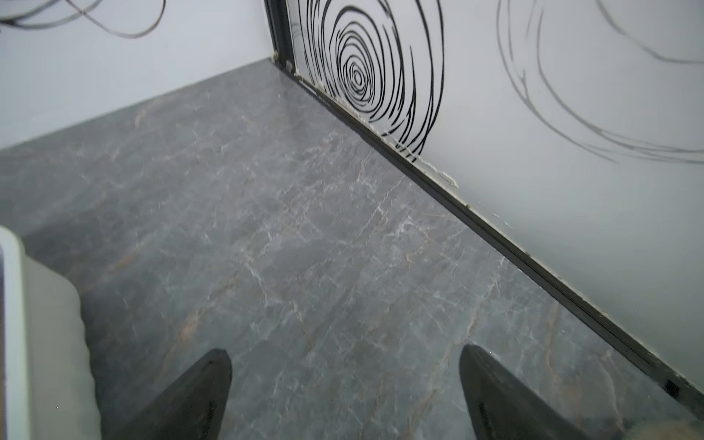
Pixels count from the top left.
As shown by the wrist cam, the gripper reaches the white bin at column 57, row 419 in aim by moving down.
Relative to my fingers, the white bin at column 57, row 419 is on my left.
Ignoring sideways offset, the white bin at column 57, row 419 is ahead of the fingertips along the gripper's pointing direction by 0.4 inches.
